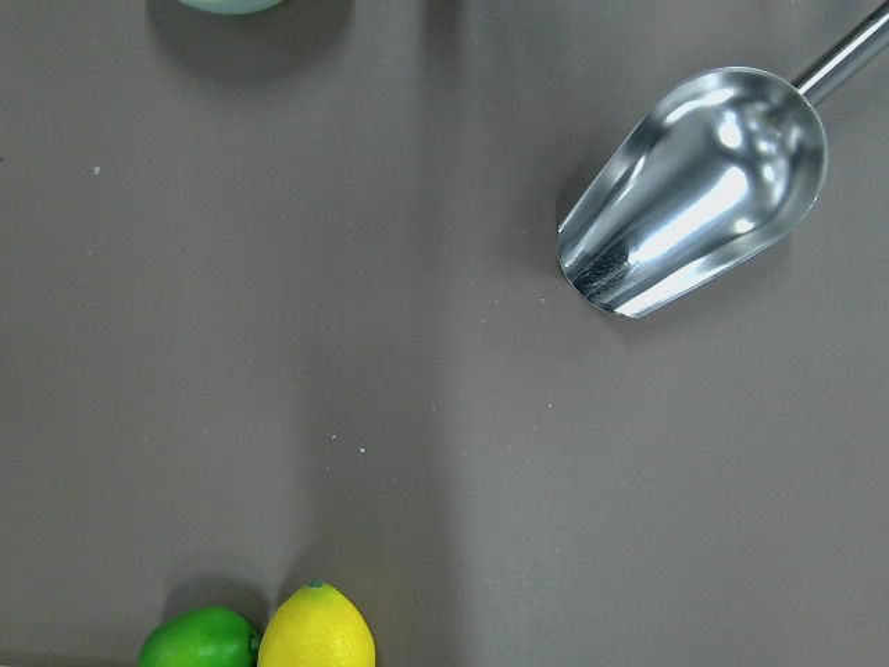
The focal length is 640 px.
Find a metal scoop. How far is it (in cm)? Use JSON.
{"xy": [720, 170], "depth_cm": 35.0}
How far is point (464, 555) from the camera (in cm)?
38.7
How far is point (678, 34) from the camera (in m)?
0.375
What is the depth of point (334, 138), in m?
0.395
